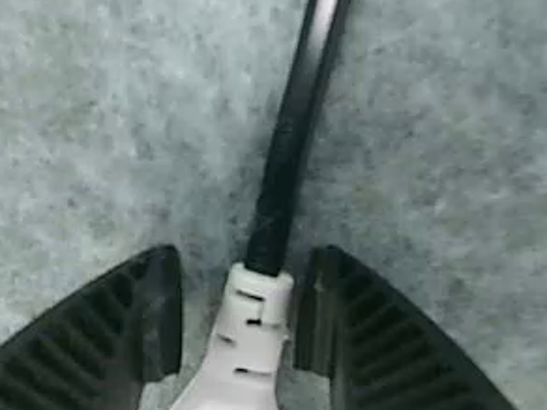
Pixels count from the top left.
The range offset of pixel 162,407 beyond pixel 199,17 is 20 mm.
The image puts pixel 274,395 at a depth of 127 mm.
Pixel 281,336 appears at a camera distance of 125 mm.
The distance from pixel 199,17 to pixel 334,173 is 29 mm.
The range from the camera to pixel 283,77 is 115 mm.
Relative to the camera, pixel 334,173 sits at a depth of 120 mm.
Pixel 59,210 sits 120 mm from the camera.
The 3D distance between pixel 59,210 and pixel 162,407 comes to 35 mm.
